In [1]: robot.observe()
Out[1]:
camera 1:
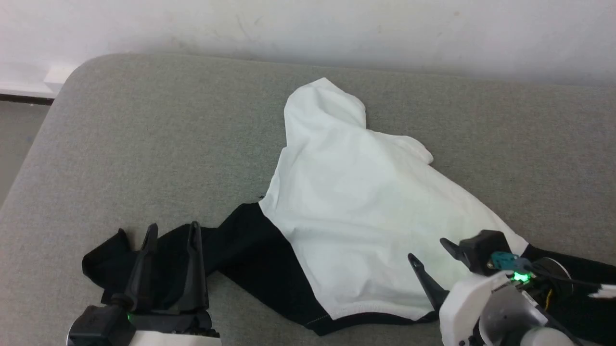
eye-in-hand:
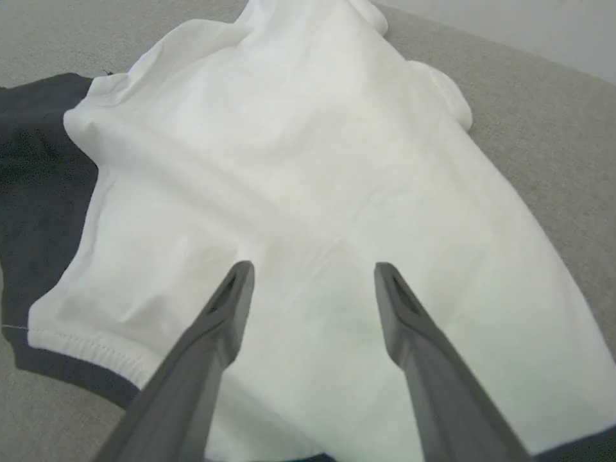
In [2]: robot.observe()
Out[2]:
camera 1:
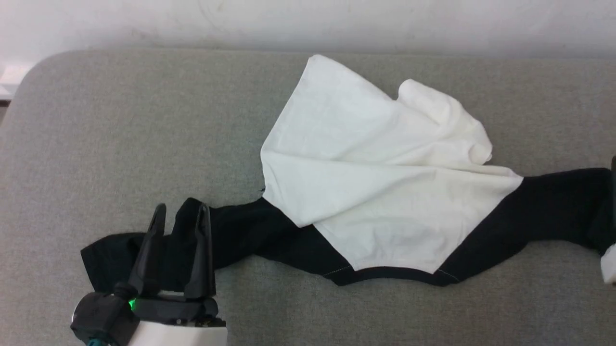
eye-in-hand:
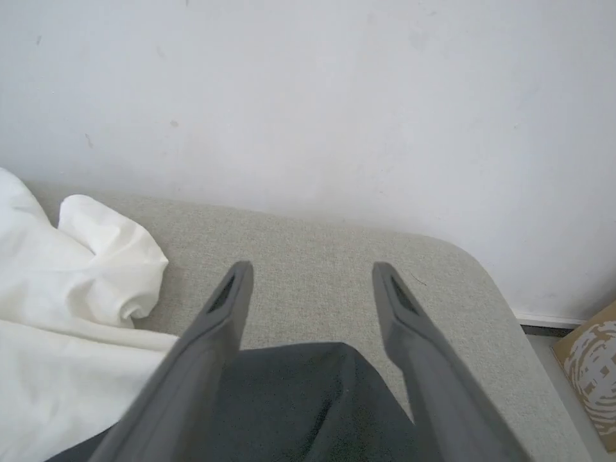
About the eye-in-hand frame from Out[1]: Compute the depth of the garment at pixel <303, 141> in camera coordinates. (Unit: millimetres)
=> 182
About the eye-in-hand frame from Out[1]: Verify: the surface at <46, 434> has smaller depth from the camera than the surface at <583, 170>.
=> Yes
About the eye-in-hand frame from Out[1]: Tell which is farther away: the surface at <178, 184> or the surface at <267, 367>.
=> surface at <178, 184>
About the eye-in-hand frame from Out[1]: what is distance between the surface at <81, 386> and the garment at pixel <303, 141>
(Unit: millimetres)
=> 174
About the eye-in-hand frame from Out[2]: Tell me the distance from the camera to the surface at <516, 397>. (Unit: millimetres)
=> 273
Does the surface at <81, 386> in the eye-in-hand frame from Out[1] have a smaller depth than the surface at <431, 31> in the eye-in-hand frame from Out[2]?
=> Yes
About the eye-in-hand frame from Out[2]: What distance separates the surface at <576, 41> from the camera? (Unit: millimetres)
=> 344
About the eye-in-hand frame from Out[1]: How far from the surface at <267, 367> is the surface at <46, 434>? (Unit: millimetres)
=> 119
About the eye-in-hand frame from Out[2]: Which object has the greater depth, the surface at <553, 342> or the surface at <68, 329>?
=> surface at <553, 342>
